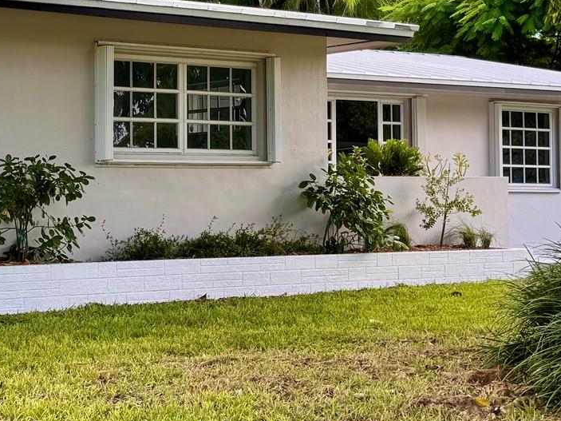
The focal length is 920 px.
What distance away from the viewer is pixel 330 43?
12.2m

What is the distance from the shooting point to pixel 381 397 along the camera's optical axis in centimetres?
571

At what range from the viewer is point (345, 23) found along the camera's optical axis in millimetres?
10968

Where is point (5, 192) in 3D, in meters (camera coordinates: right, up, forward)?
(-2.71, 0.16, 8.84)

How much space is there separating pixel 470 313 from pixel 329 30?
392 cm

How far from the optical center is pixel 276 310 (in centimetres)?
887

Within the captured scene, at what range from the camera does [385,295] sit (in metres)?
10.1

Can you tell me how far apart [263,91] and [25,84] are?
3.16 meters

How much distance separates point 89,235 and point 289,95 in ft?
10.5

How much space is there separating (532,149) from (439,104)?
2.11 m

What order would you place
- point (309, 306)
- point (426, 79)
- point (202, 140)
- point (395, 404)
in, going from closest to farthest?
point (395, 404) < point (309, 306) < point (202, 140) < point (426, 79)

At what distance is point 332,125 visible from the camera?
1472cm

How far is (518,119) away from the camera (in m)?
16.2

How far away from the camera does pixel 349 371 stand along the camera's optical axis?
6.39 meters

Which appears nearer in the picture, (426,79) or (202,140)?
(202,140)

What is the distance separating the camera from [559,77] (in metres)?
17.4

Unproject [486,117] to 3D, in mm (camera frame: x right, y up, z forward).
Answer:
(3395, 1576, 15891)

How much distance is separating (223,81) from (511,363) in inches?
235

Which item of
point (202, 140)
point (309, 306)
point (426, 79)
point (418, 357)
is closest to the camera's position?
point (418, 357)

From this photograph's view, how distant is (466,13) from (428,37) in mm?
2711

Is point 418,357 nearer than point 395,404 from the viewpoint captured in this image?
No

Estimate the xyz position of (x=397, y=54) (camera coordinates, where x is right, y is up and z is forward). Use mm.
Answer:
(2199, 2983, 17768)

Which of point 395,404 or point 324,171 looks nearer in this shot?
point 395,404
